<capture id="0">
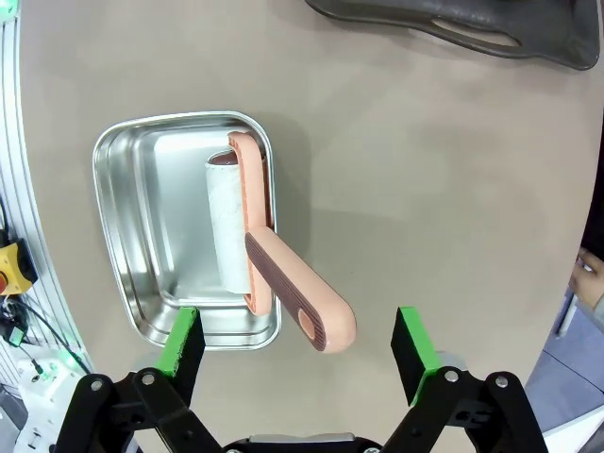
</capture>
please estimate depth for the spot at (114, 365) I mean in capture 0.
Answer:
0.346 metres
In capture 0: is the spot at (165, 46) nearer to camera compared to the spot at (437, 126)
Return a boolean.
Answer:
true
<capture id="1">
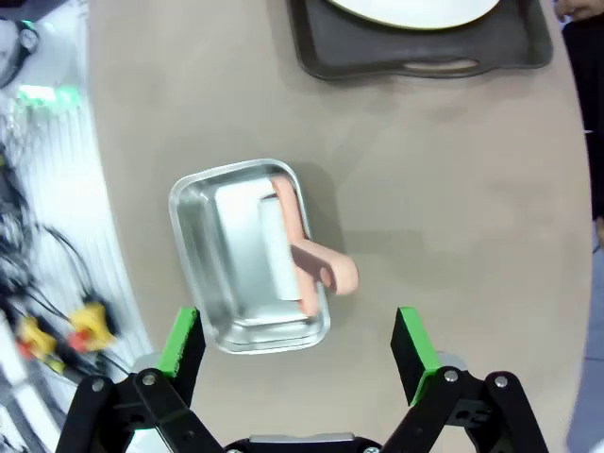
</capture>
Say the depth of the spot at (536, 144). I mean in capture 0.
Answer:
0.268 metres
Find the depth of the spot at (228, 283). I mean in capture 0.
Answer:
0.259 metres
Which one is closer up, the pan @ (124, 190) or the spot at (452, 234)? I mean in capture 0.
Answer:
the pan @ (124, 190)
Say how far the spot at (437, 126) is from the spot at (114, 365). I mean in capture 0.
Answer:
0.430 metres
